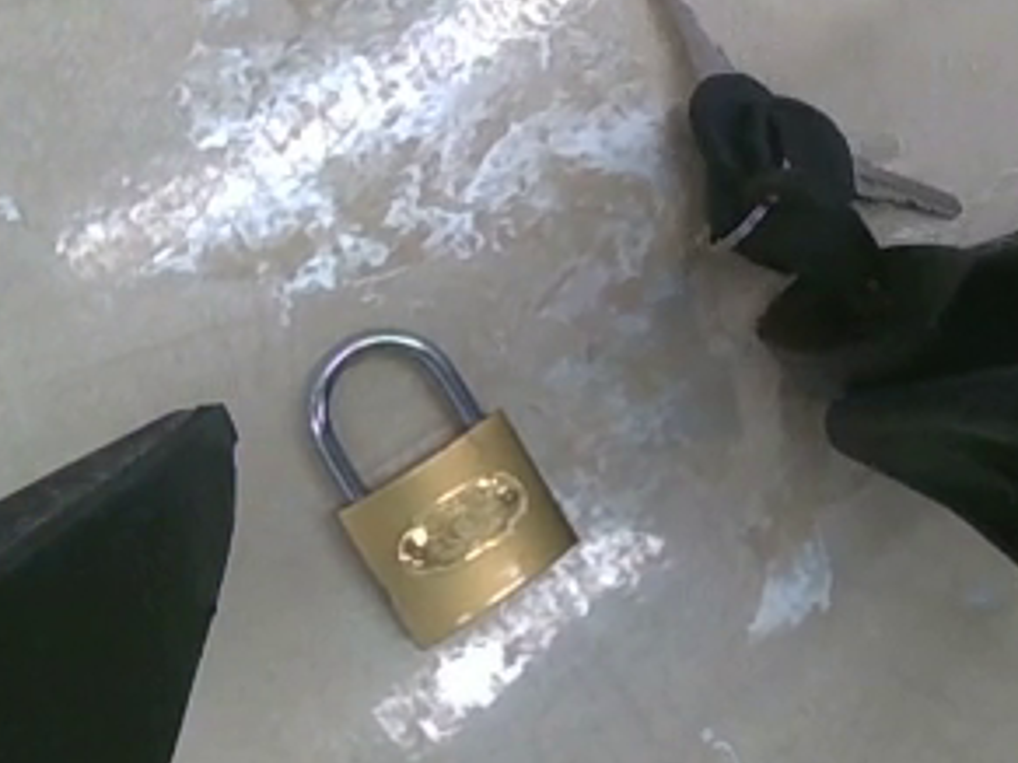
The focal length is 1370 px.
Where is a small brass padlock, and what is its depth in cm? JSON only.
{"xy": [463, 526], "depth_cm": 25.8}
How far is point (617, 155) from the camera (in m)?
0.290
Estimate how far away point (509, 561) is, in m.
0.260
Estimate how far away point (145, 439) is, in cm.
13.0
